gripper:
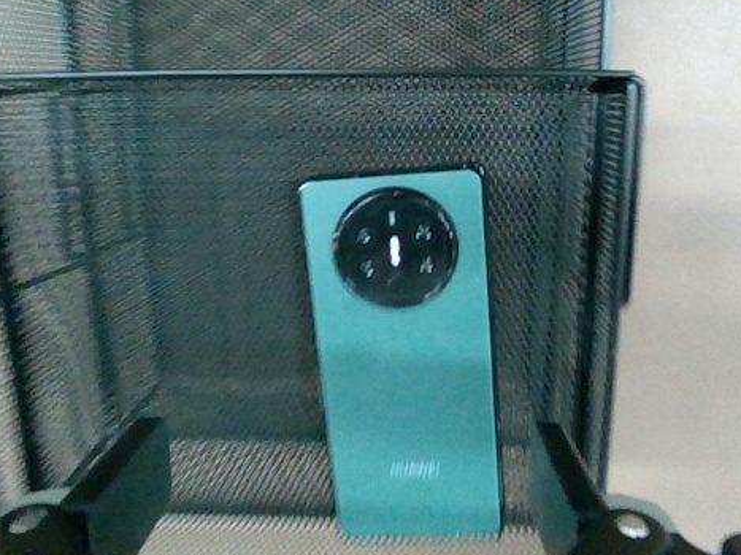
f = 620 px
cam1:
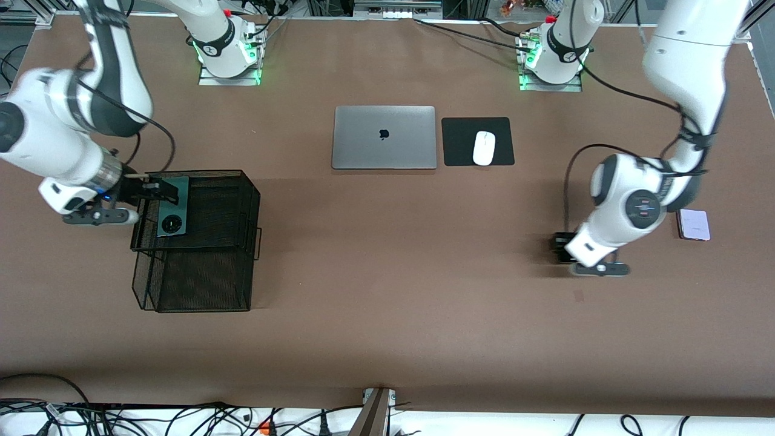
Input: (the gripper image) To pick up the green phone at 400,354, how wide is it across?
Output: Around 2.7in.
